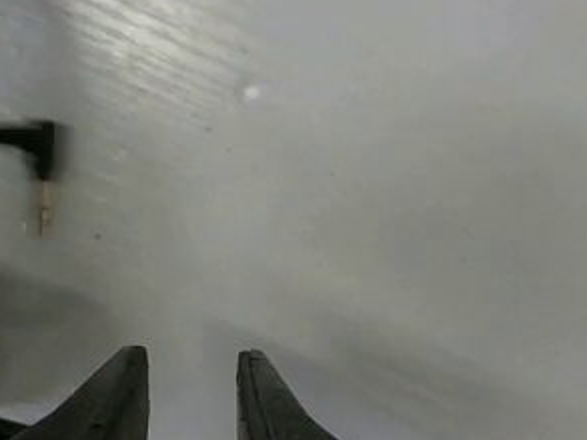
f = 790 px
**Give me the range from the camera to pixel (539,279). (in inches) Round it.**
~8 inches

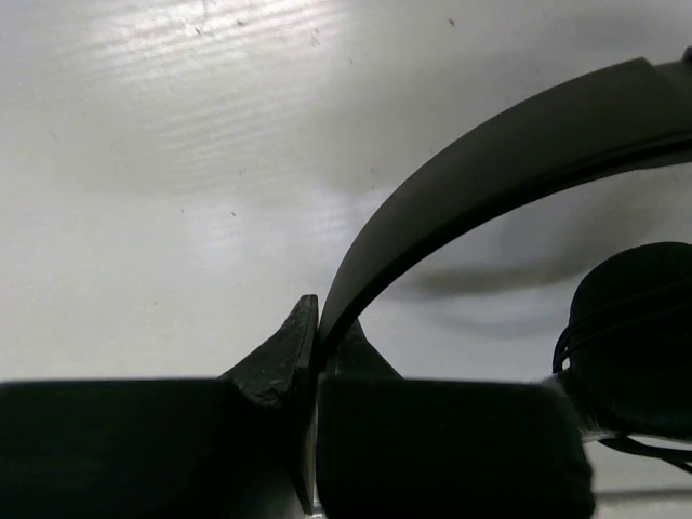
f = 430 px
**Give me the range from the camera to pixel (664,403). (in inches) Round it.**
~5 inches

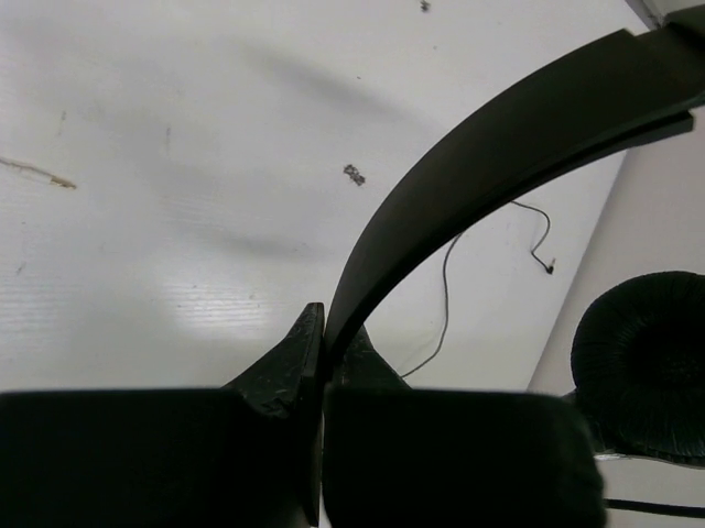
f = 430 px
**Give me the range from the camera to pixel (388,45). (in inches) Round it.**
~15 inches

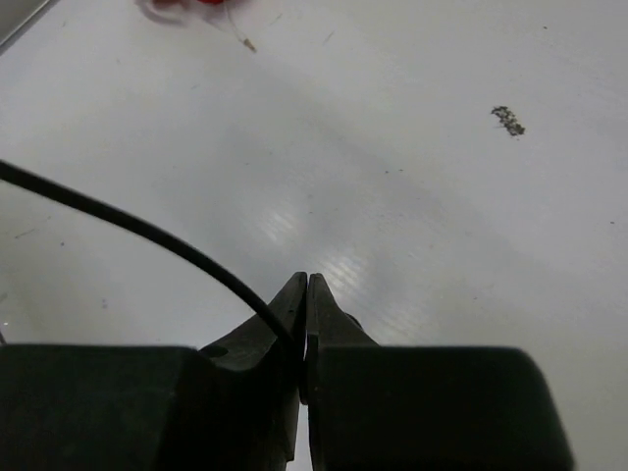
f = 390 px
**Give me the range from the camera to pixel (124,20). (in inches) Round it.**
~17 inches

